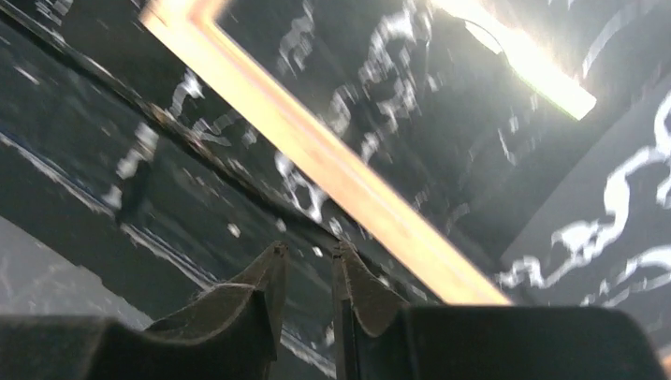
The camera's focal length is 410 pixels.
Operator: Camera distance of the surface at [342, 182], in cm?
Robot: 20.4 centimeters.
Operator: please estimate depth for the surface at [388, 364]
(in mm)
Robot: 46 millimeters.
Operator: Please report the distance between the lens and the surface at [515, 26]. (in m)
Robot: 0.187 meters.
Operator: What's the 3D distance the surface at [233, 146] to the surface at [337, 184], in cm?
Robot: 6.5 centimeters.
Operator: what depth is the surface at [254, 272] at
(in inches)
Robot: 4.2 inches.
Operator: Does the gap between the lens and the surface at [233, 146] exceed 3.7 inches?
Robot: Yes.
